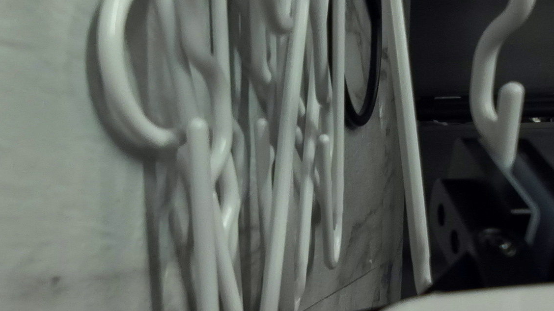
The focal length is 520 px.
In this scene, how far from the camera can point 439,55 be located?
0.793 meters

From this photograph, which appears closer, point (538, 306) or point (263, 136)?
point (538, 306)

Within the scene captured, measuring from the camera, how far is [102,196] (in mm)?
127

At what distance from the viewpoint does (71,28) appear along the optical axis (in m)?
0.119

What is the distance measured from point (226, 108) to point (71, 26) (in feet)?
0.182

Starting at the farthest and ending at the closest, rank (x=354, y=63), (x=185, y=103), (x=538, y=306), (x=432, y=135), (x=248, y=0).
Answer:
(x=432, y=135), (x=354, y=63), (x=248, y=0), (x=185, y=103), (x=538, y=306)

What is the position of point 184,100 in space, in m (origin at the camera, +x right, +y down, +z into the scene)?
(-0.027, -0.016, 0.152)

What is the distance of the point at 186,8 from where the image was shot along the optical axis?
0.146 m

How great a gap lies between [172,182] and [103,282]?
0.130ft

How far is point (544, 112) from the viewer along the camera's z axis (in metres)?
0.724

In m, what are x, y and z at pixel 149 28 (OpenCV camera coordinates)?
(-0.035, -0.035, 0.146)

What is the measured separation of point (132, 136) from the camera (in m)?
0.134

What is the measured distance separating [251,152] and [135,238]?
0.079 m

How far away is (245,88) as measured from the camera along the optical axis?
0.205m

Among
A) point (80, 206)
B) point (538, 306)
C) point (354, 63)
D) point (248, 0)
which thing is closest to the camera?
point (538, 306)

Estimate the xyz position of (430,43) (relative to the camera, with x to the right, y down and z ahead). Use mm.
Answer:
(232, -168, 797)

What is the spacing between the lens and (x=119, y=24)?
12.7 centimetres

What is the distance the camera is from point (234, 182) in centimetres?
17.6

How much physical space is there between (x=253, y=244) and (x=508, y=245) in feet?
0.391

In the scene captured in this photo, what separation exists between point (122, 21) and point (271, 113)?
3.89 inches

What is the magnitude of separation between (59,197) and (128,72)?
0.039 m

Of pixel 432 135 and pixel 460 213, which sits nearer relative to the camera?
pixel 460 213
